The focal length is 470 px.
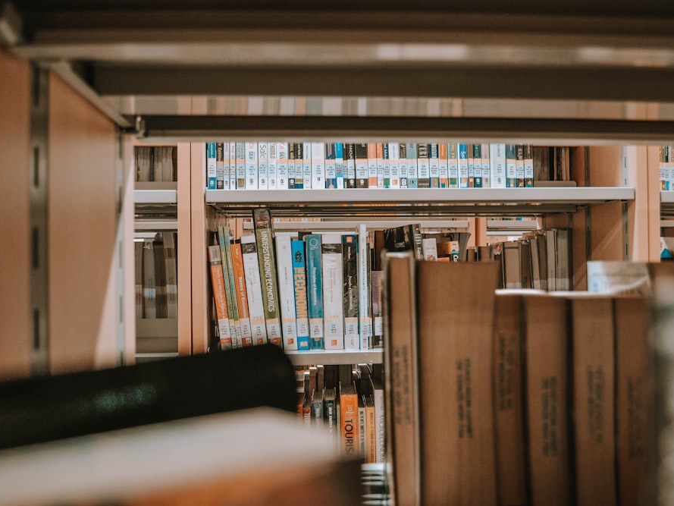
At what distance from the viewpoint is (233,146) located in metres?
1.47

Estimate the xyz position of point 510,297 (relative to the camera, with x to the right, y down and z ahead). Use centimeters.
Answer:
(19, 5, 52)

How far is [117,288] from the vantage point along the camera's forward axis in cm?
66

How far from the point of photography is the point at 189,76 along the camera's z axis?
526 millimetres

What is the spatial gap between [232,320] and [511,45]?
119 cm

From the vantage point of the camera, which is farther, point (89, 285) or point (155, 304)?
point (155, 304)

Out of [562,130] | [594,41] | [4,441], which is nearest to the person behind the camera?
[4,441]

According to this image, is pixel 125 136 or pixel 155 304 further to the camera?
pixel 155 304

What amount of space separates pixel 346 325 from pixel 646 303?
1027mm

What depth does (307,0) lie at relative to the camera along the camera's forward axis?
1.37 ft

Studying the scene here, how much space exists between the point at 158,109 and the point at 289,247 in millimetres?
855

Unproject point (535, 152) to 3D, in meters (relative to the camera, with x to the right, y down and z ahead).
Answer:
(0.73, -0.37, 1.74)

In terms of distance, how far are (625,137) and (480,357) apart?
42cm

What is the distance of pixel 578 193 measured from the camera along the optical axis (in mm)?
1323

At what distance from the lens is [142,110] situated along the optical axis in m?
0.60

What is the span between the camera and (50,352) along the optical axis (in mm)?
472

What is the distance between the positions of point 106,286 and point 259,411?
0.43 metres

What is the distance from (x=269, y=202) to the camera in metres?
1.42

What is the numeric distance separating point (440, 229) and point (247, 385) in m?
1.92

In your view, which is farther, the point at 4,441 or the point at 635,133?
the point at 635,133

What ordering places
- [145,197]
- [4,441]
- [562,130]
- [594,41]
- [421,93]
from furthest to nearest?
[145,197]
[562,130]
[421,93]
[594,41]
[4,441]

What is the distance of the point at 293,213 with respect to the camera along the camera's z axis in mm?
1789

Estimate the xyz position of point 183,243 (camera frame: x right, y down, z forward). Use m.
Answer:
(-0.45, -0.03, 1.36)
